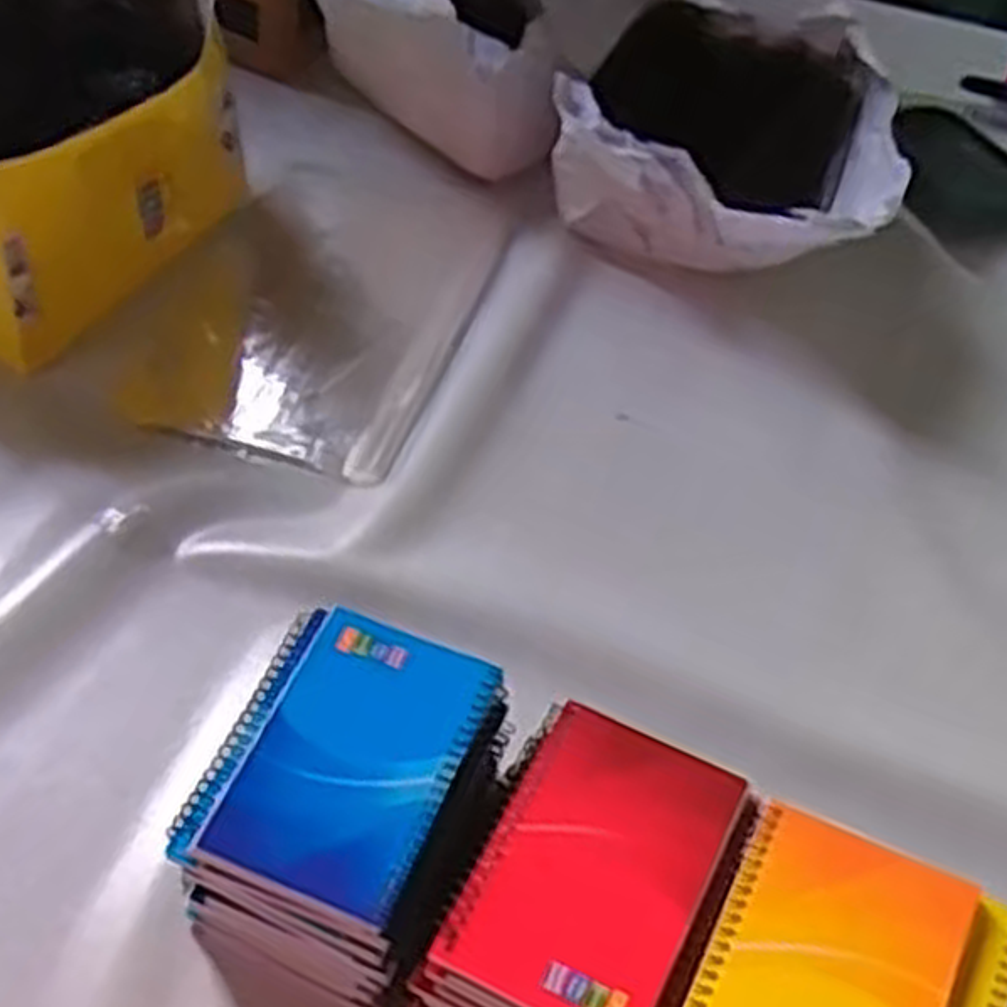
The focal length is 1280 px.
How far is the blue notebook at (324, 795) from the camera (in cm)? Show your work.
Opposite edges: (404, 631), (271, 895)
Real span ~ 12.4 cm
Span in the image = sqrt((404 - 271)**2 + (895 - 631)**2) = 296 px
Depth = focal length * real span / span in the image = 1280 * 12.4 / 296 = 53.6 cm
